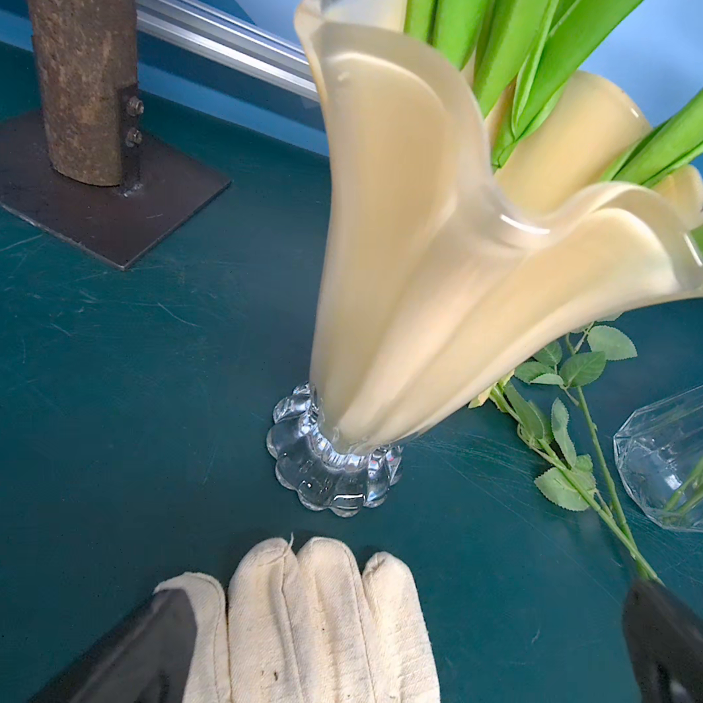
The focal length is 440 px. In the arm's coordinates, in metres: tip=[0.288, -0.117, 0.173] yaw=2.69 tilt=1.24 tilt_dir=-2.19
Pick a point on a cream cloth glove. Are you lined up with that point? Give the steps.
Cream cloth glove: at (328, 632)
Where the gripper would land if it went straight down: (269, 677)
Offset right in the image ≈ 0.026 m
Offset up in the image ≈ 0.018 m
Image right, in the arm's axes = (cos(yaw), sin(yaw)) = (cos(2.69), sin(2.69)) = (-0.900, 0.436)
Image up, in the arm's axes = (-sin(yaw), cos(yaw)) = (-0.436, -0.900)
Move = offset right × image right + offset up × image up = 0.026 × (-0.900, 0.436) + 0.018 × (-0.436, -0.900) = (-0.031, -0.005) m
Target = tip + move = (0.288, -0.117) + (-0.031, -0.005) = (0.257, -0.122) m
Distance to move = √((-0.031)² + (-0.005)²) = 0.031 m
Lined up (within 0.02 m)? 0.031 ≥ 0.02, so no
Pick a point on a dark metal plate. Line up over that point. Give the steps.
Dark metal plate: at (112, 222)
Where the gripper would land if it went straight down: (269, 677)
Offset right in the image ≈ -0.156 m
Offset up in the image ≈ 0.234 m
Image right, in the arm's axes = (cos(yaw), sin(yaw)) = (cos(2.69), sin(2.69)) = (-0.900, 0.436)
Image up, in the arm's axes = (-sin(yaw), cos(yaw)) = (-0.436, -0.900)
Move = offset right × image right + offset up × image up = -0.156 × (-0.900, 0.436) + 0.234 × (-0.436, -0.900) = (0.038, -0.279) m
Target = tip + move = (0.288, -0.117) + (0.038, -0.279) = (0.326, -0.396) m
Distance to move = √(0.038² + (-0.279)²) = 0.282 m
Lined up already (within 0.02 m)? 0.282 ≥ 0.02, so no
